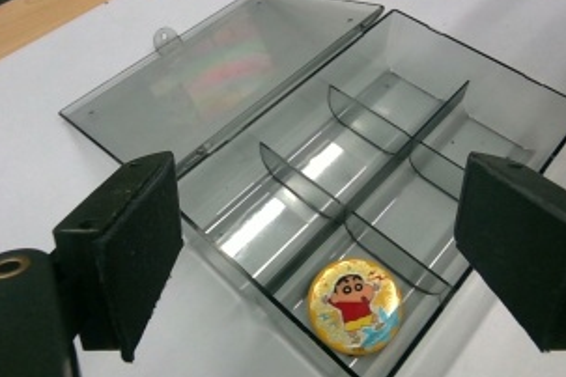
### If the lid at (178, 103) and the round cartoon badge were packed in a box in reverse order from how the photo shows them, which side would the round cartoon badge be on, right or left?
Left.

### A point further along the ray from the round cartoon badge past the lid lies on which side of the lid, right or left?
Left.

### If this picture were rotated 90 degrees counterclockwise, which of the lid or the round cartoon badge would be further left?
The lid.

